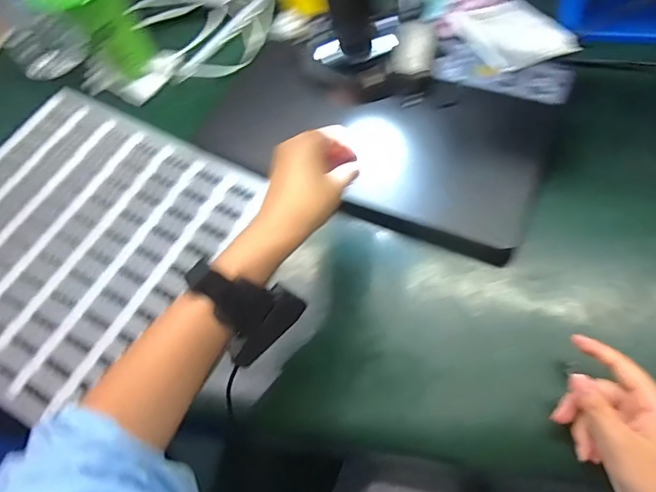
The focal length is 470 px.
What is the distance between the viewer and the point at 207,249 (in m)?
0.50

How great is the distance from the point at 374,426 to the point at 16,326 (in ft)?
1.18

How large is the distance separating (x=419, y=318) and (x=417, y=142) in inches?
8.06

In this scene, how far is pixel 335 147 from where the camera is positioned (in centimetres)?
41.4

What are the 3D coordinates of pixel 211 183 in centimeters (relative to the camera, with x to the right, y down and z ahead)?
(-12.5, -6.9, 53.8)

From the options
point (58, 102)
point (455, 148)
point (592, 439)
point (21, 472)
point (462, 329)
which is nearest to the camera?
point (21, 472)

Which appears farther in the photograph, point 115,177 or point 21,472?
point 115,177

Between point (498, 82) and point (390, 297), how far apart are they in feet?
0.90

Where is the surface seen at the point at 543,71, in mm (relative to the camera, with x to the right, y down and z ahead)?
(244, -197, 507)

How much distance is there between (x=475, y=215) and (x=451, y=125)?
0.11 meters

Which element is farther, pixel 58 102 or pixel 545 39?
pixel 58 102

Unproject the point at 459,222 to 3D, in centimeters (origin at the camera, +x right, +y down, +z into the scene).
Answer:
(13.8, -2.5, 47.9)

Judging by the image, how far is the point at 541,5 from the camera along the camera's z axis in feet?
1.81

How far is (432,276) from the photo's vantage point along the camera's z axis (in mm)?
448

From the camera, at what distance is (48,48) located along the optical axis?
0.66 metres

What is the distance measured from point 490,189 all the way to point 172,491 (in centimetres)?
38.9

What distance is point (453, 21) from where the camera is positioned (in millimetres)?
553

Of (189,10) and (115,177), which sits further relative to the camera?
(189,10)

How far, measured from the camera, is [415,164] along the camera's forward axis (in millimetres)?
517

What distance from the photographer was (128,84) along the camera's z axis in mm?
630

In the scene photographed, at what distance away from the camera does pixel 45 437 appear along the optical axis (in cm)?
30.3

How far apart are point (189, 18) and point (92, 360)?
18.22 inches

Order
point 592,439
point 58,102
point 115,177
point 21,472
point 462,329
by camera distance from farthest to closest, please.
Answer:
point 58,102 → point 115,177 → point 462,329 → point 592,439 → point 21,472
